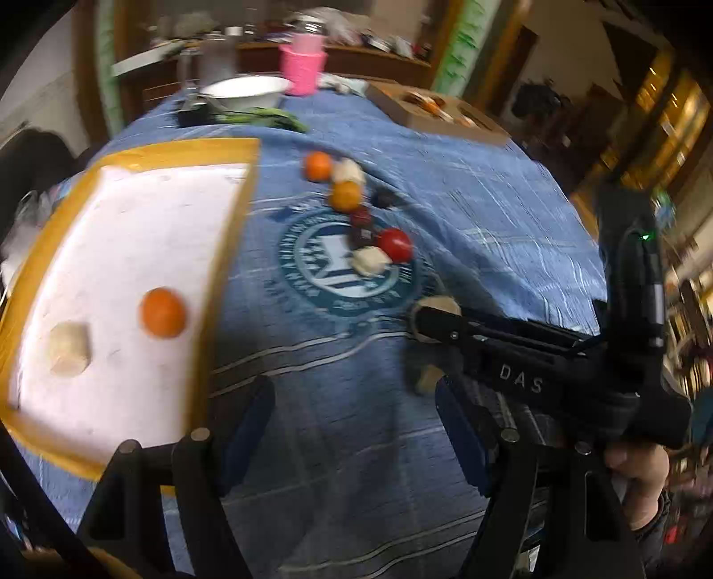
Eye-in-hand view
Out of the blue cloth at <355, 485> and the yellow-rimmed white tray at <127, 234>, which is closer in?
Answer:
The blue cloth.
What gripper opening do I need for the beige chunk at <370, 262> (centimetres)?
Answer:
About 2.6 centimetres.
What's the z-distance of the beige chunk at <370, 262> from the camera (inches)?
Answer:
About 8.2 inches.
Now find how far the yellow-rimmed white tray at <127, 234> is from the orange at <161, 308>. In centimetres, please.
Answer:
About 13.5 centimetres.
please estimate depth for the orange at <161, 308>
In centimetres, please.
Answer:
About 14.4 centimetres.
